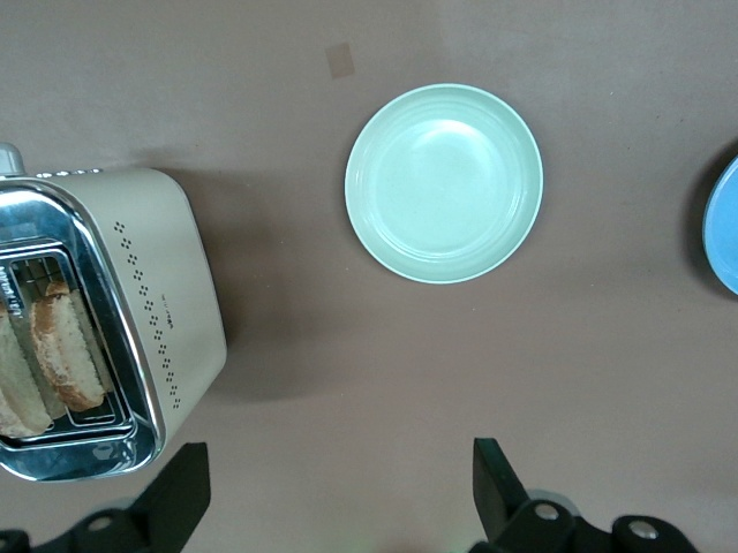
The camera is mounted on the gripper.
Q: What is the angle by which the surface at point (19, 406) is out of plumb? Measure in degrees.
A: 7 degrees
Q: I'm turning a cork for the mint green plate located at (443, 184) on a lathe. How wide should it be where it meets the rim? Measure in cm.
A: 18.3 cm
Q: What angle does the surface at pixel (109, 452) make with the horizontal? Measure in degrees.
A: 3 degrees
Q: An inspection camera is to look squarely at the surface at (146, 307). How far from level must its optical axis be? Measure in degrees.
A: 3 degrees
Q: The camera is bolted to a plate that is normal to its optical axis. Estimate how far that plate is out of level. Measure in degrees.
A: 17 degrees
